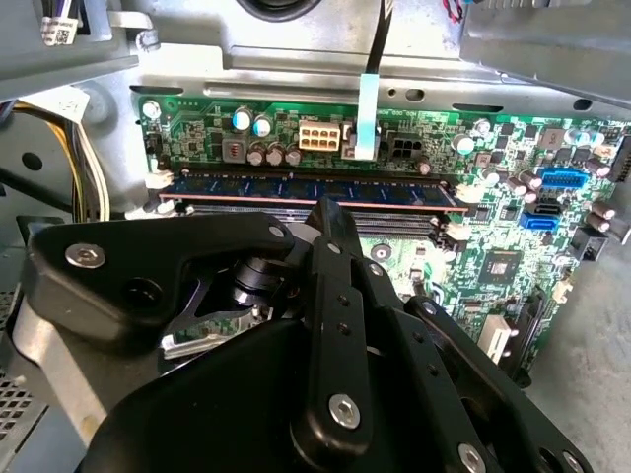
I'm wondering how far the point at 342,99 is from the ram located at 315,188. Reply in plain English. I get 48 mm.
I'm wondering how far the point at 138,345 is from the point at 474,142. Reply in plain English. I get 180 mm.
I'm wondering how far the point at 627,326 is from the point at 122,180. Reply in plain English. I get 278 mm.
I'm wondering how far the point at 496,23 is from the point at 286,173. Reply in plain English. I get 106 mm.
